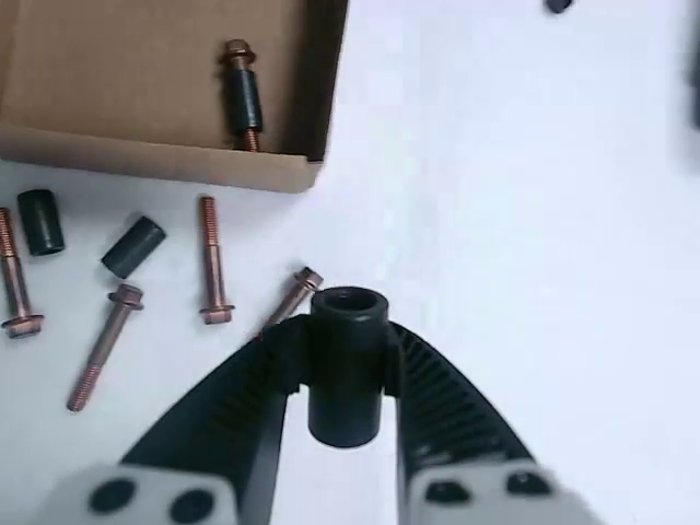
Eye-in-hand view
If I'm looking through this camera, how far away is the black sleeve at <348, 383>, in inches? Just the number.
5.0
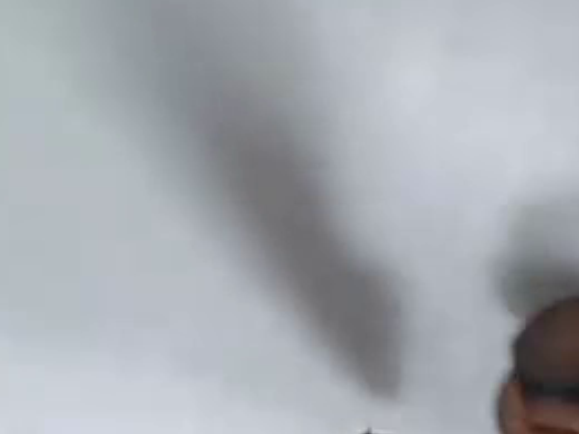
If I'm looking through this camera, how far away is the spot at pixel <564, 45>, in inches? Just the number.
3.2
